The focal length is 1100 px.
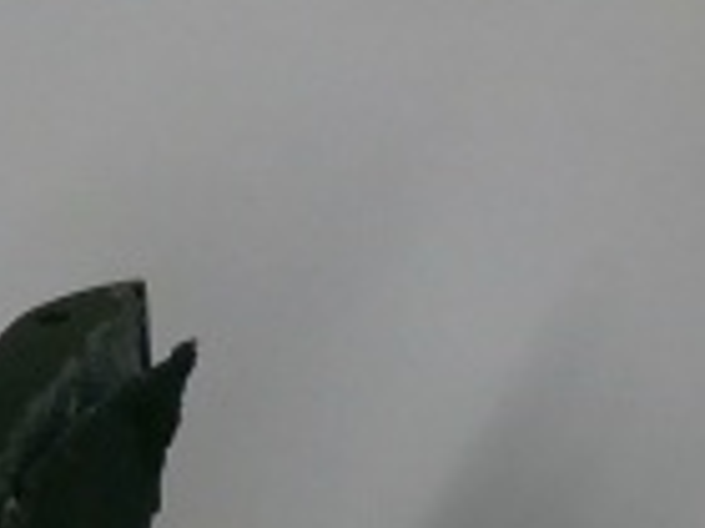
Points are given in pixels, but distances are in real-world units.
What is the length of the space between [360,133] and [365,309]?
4.2cm

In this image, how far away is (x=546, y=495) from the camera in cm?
18.2

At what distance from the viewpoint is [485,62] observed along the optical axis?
236 millimetres

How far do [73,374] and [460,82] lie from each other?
0.531 ft

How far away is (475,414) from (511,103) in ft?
0.242

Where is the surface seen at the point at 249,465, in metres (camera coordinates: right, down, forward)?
(-0.017, 0.034, 0.184)

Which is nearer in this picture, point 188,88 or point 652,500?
point 652,500

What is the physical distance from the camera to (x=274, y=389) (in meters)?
0.192

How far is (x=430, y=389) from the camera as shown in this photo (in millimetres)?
193

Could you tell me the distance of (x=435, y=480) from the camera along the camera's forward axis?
183 mm

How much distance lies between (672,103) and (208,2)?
0.103 meters

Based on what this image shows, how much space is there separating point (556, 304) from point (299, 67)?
7.6cm

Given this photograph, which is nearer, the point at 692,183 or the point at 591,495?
the point at 591,495

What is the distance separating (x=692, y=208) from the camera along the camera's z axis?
0.709 ft

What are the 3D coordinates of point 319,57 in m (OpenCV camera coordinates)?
(-0.007, -0.044, 0.236)

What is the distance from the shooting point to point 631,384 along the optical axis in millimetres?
194

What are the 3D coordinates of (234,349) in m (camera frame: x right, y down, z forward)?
(-0.021, 0.015, 0.196)

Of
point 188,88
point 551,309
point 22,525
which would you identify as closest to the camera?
point 22,525

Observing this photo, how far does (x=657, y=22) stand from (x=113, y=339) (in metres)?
0.187

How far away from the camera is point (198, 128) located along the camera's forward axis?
22.4 cm

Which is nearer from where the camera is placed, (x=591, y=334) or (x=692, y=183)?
(x=591, y=334)

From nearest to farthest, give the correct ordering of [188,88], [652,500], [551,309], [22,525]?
[22,525] < [652,500] < [551,309] < [188,88]

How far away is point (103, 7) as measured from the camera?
24.3 centimetres
